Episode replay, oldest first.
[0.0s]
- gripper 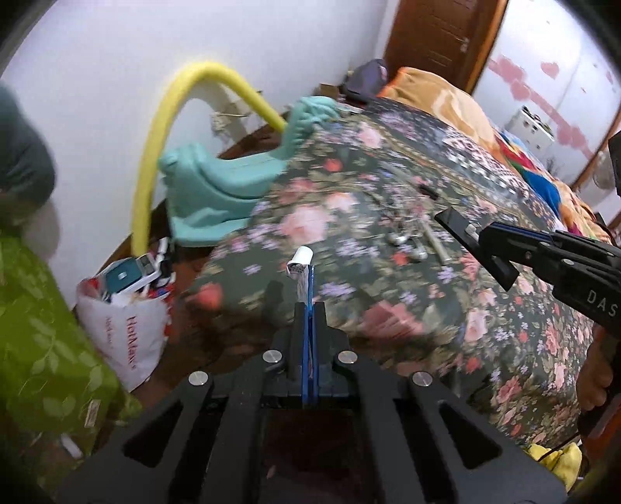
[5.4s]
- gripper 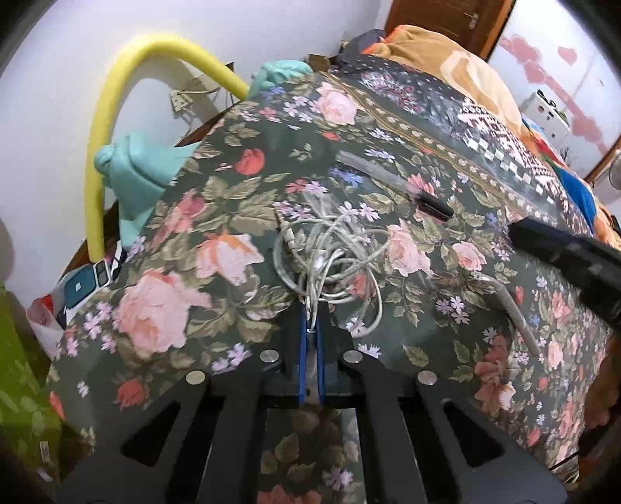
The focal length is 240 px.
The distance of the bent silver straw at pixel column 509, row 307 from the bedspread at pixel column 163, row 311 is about 24.6 centimetres.
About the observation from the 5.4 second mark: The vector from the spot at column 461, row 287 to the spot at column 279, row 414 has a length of 15.2 centimetres.
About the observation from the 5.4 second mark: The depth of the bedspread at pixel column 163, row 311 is 11.1 centimetres.
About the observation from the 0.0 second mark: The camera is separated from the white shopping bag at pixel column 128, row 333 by 43.3 centimetres.
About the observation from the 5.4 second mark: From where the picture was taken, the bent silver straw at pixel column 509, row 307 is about 14.0 centimetres away.
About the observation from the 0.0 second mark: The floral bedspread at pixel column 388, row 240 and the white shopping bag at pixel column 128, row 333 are 60.3 centimetres apart.
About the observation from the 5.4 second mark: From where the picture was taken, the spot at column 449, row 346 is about 12.5 centimetres away.
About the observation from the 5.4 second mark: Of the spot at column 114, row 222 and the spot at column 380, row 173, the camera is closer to the spot at column 380, row 173.
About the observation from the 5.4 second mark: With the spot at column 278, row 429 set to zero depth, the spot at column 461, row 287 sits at 5.8 centimetres.
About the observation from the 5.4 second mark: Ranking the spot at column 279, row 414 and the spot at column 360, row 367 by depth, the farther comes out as the spot at column 279, row 414.
